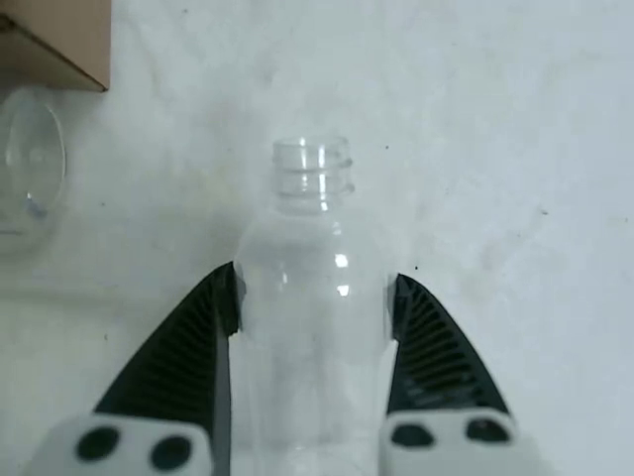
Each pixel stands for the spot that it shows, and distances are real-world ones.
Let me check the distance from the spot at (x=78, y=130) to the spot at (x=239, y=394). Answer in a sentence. The distance is about 10.2 centimetres.
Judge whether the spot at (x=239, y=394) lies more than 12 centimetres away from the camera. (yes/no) Yes
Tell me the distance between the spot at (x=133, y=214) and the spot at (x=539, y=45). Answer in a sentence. It's about 15.5 centimetres.
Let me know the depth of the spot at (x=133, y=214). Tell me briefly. Approximately 14.9 centimetres.
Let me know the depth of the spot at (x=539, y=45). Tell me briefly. 16.3 centimetres.
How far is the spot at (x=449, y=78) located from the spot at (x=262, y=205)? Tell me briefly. 8.0 centimetres
